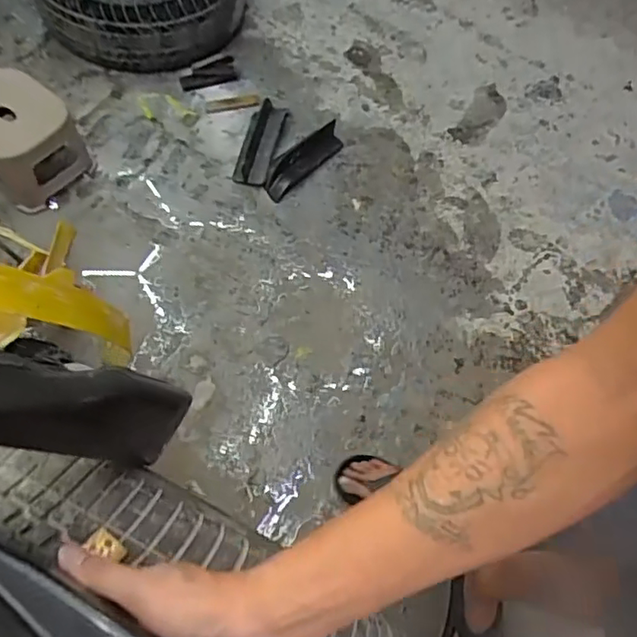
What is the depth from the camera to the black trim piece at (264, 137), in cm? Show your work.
Opposite edges: (270, 99), (240, 184)
True span across the view ≈ 25.5 cm
Span in pixels = √((270 − 240)² + (184 − 99)²) = 90 px
Focal length ≈ 580 px
Distance from the camera = focal length × true span ÷ span in pixels = 580 × 25.5 ÷ 90 = 164.3 cm
